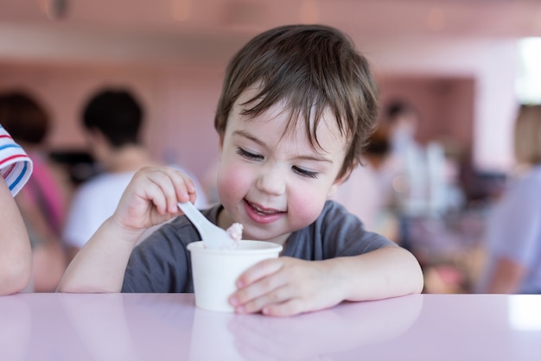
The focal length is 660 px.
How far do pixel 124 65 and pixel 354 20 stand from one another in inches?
93.6

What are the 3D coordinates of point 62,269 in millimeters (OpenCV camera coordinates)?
(-711, 306, 2264)

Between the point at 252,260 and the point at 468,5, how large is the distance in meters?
5.88

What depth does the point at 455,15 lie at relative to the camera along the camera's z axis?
6234 mm

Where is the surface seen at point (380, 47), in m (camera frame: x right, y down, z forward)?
(1.15, -1.39, 6.90)

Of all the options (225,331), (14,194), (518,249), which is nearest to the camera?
(225,331)

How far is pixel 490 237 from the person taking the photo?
2.58 m

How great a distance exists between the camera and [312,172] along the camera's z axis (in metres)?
0.99

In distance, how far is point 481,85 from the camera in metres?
7.20

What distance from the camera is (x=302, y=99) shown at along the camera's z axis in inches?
37.9

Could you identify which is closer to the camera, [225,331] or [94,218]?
[225,331]

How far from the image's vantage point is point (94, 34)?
643 centimetres

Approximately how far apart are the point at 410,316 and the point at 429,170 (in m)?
3.65

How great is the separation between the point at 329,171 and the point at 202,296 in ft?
1.27

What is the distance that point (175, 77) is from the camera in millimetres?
7594

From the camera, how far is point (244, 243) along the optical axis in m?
0.81

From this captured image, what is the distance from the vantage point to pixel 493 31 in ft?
21.4

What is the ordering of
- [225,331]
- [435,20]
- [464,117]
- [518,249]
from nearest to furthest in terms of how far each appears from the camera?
[225,331] < [518,249] < [435,20] < [464,117]

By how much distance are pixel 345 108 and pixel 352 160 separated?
15 centimetres

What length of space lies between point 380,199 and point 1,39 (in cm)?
415

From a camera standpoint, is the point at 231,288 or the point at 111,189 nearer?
the point at 231,288

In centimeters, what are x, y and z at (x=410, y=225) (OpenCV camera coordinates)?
(78, 25, 368)

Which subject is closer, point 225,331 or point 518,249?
point 225,331
